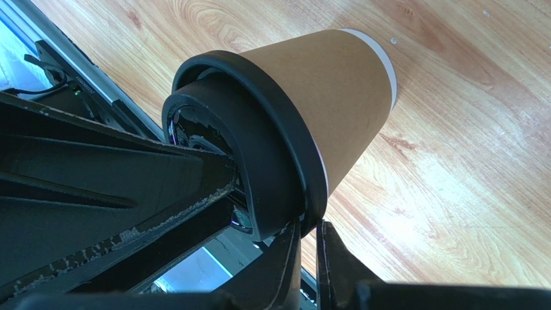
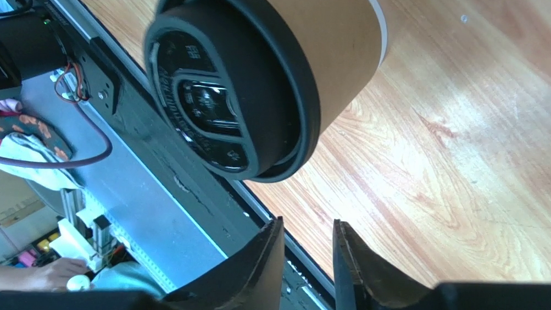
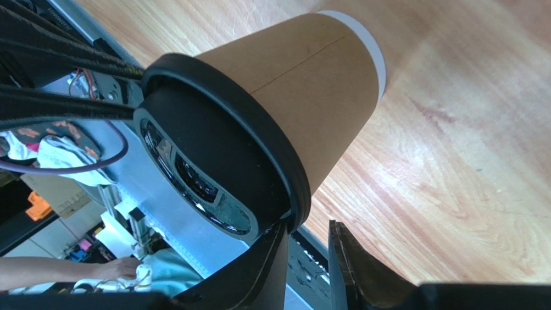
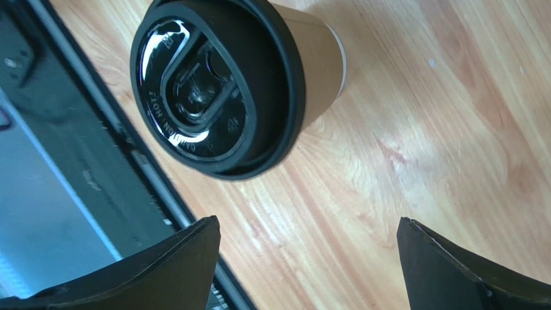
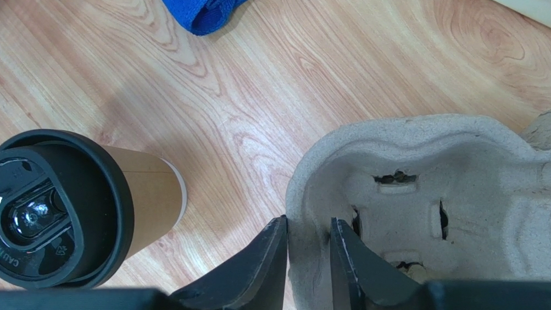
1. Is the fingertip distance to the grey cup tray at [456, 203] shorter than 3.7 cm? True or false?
False.
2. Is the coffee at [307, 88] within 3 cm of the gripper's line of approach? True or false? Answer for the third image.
False.
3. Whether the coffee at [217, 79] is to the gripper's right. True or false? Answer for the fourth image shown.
False.
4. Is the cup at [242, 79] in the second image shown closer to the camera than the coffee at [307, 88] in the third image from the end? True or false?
True.
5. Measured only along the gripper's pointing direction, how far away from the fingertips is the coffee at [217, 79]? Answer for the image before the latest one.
4.1 cm.
